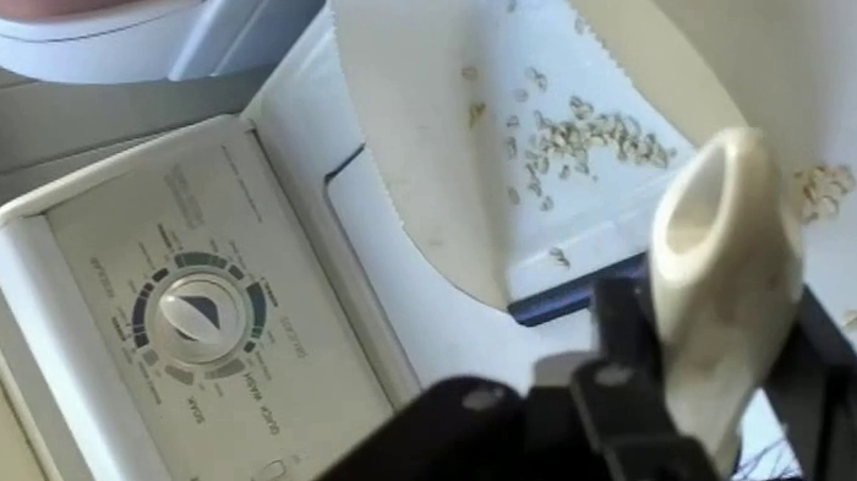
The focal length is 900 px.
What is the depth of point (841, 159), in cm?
35.8
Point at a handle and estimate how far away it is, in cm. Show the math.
Pixel: (724, 284)
Edges: (653, 308), (801, 294)
Apparent span = √((801 - 653)² + (308 - 294)²) = 149 px
Physical span ≈ 2.5 cm
Depth = focal length · physical span / apparent span = 900 · 2.5 / 149 = 15.1 cm
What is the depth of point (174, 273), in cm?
64.1
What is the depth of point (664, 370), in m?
0.152
